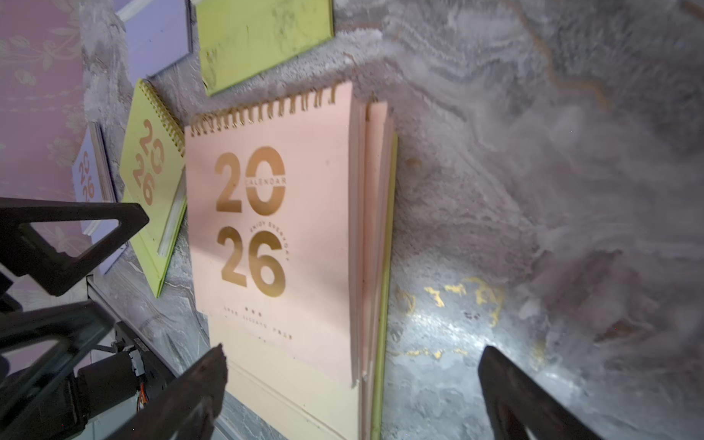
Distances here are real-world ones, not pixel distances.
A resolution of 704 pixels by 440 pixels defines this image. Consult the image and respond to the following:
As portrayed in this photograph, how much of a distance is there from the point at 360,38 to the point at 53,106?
66.6cm

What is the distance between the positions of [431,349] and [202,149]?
0.19m

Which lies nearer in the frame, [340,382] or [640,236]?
[640,236]

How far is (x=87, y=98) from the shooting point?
455mm

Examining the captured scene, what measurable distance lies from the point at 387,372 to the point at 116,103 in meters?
0.50

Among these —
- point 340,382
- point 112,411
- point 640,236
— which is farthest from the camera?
point 112,411

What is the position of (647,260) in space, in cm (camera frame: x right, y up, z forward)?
(11.1, -1.4, 9.9)

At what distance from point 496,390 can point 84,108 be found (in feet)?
2.54

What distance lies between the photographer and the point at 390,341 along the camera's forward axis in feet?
0.53

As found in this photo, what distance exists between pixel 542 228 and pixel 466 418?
101 mm

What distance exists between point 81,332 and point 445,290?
0.16 meters

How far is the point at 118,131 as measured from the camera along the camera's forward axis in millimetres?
387

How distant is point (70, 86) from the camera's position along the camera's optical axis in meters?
0.49

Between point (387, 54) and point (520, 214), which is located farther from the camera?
point (387, 54)

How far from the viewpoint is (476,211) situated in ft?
0.42

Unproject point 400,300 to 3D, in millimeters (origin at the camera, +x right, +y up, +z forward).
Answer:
(29, -44, 154)

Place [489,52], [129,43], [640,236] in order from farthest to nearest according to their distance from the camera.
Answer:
[129,43], [489,52], [640,236]

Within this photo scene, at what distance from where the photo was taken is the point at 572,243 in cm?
11.0

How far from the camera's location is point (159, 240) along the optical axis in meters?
0.30

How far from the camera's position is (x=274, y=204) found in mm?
143

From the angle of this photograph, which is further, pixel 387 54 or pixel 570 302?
pixel 387 54

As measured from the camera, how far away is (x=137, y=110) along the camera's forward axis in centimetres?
30.8

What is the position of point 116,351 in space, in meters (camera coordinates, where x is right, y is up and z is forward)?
(-0.388, -0.201, 0.420)
